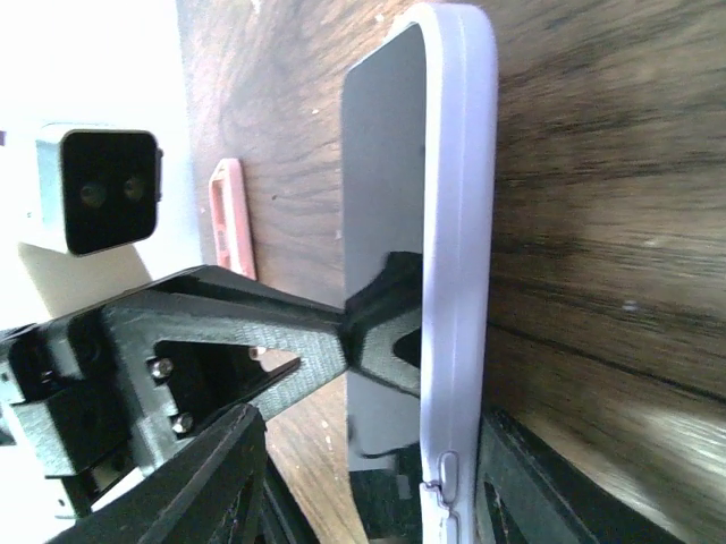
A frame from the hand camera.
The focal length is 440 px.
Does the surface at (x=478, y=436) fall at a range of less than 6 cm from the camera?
Nope

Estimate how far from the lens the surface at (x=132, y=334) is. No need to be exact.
14 cm

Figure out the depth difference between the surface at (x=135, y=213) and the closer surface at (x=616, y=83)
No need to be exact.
9 cm

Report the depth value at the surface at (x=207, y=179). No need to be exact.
49 cm

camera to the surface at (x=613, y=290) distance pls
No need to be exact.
8 cm

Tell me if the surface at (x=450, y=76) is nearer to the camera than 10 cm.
Yep

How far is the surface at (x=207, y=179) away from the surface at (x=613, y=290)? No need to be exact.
47 cm

